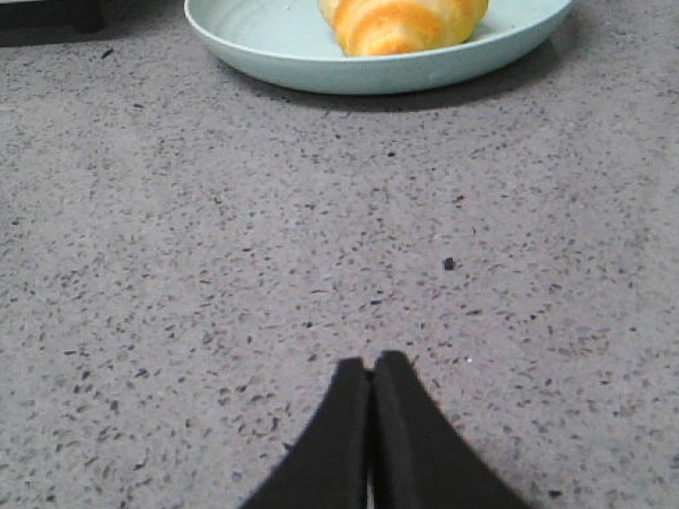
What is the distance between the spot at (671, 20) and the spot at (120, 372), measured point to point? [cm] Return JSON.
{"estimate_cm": 31.2}
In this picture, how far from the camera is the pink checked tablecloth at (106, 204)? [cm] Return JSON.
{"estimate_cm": null}
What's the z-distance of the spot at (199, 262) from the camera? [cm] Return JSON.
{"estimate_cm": 21.2}
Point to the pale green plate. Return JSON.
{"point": [278, 33]}
